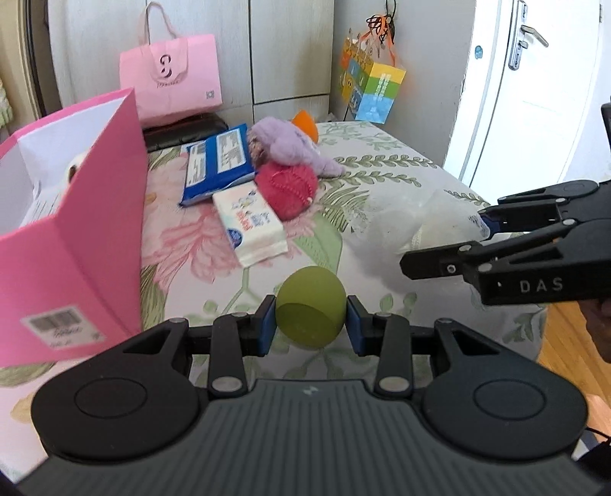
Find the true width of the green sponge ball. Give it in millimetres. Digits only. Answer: 33
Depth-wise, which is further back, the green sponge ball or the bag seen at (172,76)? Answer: bag
